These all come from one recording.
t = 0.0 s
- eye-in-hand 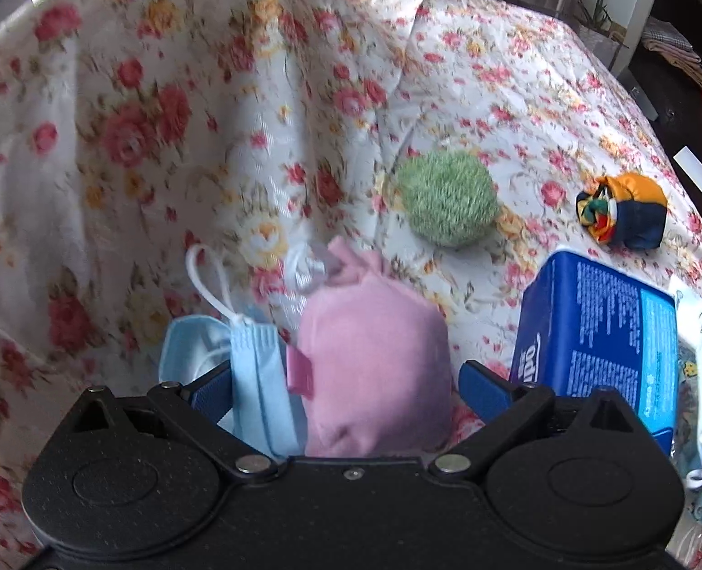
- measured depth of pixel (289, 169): 16.7 cm
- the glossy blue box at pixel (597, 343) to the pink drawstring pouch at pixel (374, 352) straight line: 9.7 cm
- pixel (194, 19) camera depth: 12.3 cm
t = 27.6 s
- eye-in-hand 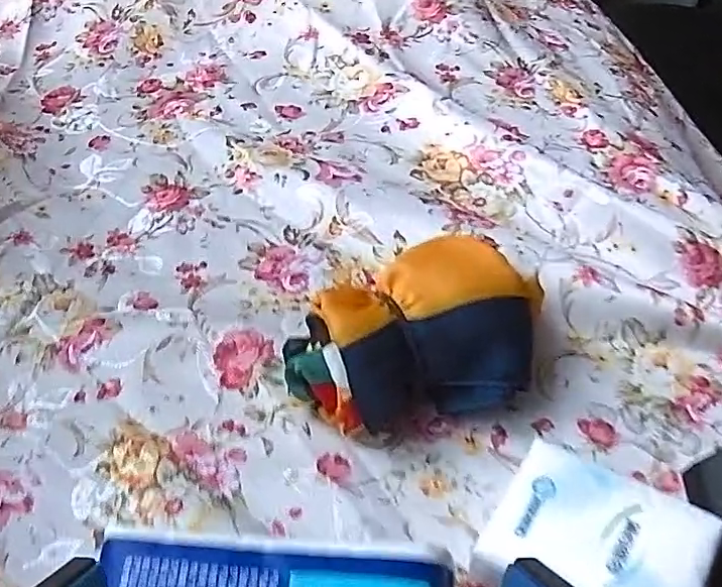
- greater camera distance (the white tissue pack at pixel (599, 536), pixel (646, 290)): pixel (646, 290)
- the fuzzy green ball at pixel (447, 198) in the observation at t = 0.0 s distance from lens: 17.0 cm
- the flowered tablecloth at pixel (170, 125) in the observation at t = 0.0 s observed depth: 12.5 cm
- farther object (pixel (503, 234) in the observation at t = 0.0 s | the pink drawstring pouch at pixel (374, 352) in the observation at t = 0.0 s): pixel (503, 234) in the observation at t = 0.0 s
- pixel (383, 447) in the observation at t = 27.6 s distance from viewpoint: 26.0 cm
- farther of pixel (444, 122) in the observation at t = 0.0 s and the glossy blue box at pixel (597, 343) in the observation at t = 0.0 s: pixel (444, 122) in the observation at t = 0.0 s
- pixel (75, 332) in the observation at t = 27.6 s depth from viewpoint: 28.5 cm
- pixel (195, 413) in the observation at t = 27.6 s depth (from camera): 26.7 cm
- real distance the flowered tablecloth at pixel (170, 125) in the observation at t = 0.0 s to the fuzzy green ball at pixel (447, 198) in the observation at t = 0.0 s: 14.2 cm
